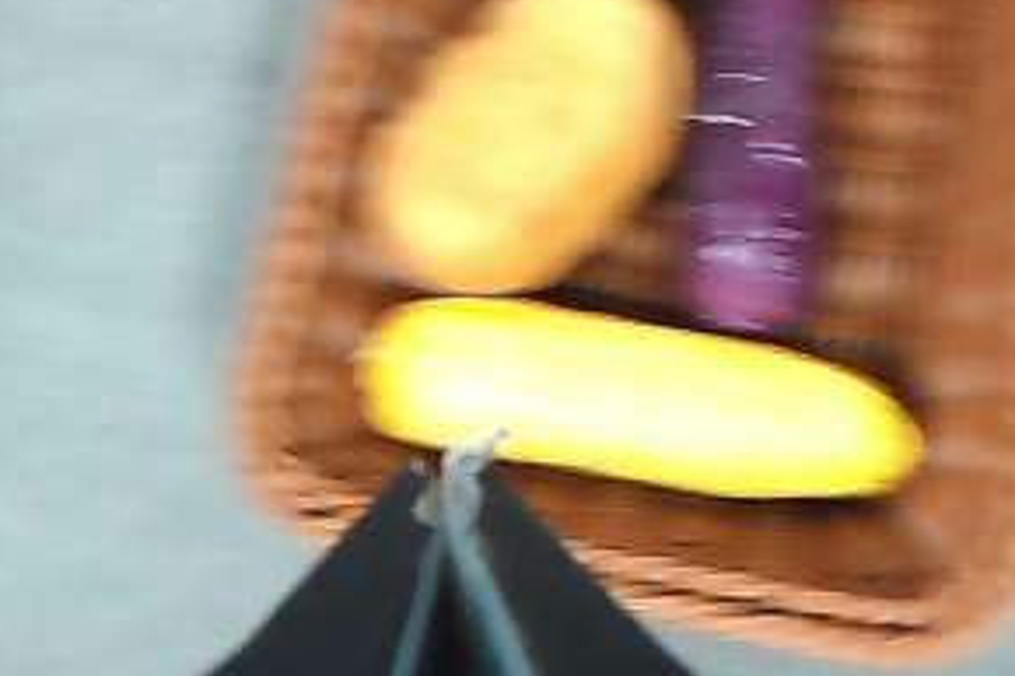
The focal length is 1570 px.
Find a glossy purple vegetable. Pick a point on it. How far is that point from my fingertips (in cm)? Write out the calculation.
Where the fingertips would meet: at (477, 573), depth ≈ 12.3 cm
Glossy purple vegetable: at (754, 148), depth ≈ 39.3 cm
Forward = object depth - fingertip depth = 39.3 - 12.3 = 27.0 cm
Right of the fingertips ≈ 7.1 cm
Down from the fingertips ≈ -4.1 cm
Total distance = √(forward² + right² + down²) = √(27.0² + 7.1² + (-4.1)²) = 28.2 cm
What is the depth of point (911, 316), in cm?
41.9
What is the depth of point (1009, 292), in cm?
36.7
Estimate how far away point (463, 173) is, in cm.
39.2
